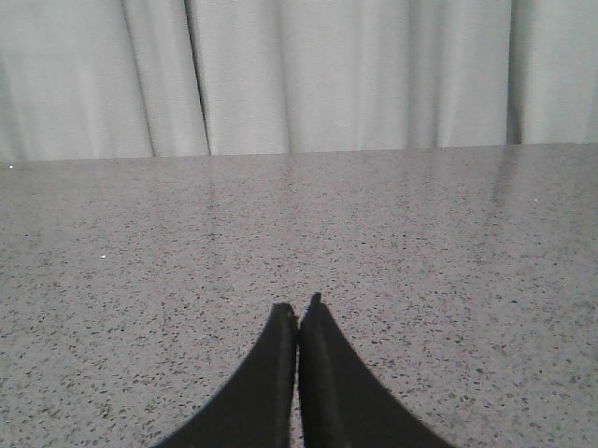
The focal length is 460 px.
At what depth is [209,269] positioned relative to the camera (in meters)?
0.329

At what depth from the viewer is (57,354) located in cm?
24.9

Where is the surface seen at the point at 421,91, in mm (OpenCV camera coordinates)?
(160, -149, 608)

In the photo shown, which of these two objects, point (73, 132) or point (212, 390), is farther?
point (73, 132)

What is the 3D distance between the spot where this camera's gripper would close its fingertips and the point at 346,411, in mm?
47

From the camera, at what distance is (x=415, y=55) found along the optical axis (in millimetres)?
586

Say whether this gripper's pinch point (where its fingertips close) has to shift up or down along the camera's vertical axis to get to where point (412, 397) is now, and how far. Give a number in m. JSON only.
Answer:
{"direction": "down", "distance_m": 0.056}

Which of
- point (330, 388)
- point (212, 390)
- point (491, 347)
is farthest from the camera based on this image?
point (491, 347)

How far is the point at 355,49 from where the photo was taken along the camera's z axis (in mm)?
564

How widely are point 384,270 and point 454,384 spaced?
0.355 feet

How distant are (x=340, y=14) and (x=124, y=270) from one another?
40.0 centimetres

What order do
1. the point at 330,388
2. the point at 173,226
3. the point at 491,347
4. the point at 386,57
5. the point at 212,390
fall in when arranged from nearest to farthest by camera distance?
the point at 330,388, the point at 212,390, the point at 491,347, the point at 173,226, the point at 386,57

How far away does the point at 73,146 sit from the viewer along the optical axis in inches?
23.36

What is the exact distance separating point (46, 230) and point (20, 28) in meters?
0.287

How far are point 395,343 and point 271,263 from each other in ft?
0.377

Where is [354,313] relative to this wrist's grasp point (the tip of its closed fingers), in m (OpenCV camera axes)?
(0.033, 0.032, 0.161)

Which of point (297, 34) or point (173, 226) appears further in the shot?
point (297, 34)

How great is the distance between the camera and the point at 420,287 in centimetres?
30.1

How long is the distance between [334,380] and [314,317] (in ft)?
0.080

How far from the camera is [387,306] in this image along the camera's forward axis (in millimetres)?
282

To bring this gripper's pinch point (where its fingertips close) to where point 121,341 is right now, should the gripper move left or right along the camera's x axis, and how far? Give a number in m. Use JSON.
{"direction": "left", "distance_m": 0.098}

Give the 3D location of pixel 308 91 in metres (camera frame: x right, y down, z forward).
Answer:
(0.012, -0.151, 0.611)

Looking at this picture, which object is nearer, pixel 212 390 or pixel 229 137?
pixel 212 390

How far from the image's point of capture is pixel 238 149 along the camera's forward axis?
1.978ft

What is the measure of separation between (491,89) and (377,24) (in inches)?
6.91

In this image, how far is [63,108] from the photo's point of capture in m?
0.575

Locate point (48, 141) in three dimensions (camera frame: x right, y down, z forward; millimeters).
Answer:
(-320, -82, 591)
